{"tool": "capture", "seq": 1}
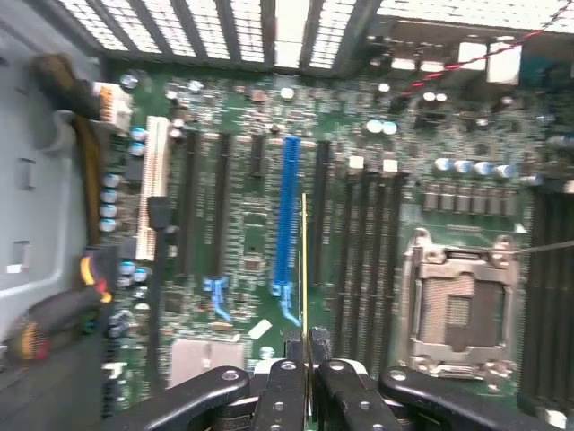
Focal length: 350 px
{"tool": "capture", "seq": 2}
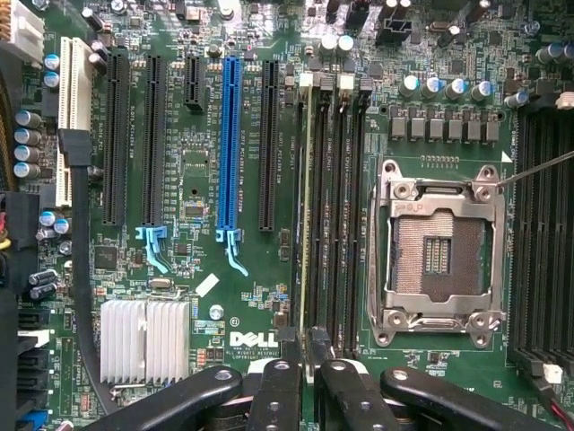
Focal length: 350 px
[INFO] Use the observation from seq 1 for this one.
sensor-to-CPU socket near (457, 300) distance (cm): 22.5
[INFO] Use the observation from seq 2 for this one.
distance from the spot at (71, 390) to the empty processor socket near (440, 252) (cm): 21.8
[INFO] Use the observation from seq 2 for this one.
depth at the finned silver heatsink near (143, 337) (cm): 18.5
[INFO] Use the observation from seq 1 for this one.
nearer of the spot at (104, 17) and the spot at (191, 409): spot at (191, 409)
